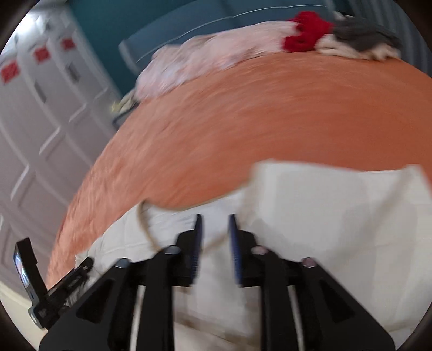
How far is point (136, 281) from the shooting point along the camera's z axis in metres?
0.064

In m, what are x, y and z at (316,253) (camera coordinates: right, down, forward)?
(0.075, 0.057, 0.098)

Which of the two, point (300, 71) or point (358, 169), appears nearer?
point (358, 169)

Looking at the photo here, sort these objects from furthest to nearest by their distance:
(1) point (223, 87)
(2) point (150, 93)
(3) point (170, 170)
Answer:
(2) point (150, 93)
(1) point (223, 87)
(3) point (170, 170)

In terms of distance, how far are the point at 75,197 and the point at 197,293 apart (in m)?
0.599

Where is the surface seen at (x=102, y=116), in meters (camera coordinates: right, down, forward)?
(-1.083, -0.563, 1.255)

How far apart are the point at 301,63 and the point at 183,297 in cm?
69.1

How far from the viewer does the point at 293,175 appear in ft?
0.475

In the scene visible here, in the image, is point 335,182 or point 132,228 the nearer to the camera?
point 335,182

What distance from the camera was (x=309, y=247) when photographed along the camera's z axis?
0.339 ft

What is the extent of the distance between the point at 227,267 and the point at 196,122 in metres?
0.338

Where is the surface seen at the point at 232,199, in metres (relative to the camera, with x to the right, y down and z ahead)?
(0.019, 0.026, 0.187)

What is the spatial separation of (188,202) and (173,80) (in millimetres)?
874

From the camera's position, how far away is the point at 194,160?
0.285 meters

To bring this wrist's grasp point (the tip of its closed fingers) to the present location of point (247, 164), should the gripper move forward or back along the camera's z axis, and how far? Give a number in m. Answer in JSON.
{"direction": "forward", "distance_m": 0.097}

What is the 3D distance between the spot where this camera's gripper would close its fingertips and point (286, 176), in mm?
77

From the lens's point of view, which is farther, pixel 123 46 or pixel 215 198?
pixel 123 46

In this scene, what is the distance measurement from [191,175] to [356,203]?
0.733 feet

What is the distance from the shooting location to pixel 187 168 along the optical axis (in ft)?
0.909

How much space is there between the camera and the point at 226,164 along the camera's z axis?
0.245 meters

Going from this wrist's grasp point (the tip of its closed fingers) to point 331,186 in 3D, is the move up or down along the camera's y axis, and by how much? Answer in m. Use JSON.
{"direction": "up", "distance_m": 0.027}

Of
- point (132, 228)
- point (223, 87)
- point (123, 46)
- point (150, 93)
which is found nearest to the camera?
point (132, 228)

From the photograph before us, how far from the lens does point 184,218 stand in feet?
0.637

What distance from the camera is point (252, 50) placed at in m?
0.691

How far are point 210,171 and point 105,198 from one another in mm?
286

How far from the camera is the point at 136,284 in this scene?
0.063 meters

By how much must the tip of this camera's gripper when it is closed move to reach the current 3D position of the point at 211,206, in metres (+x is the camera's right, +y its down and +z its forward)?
(-0.006, -0.001, 0.063)
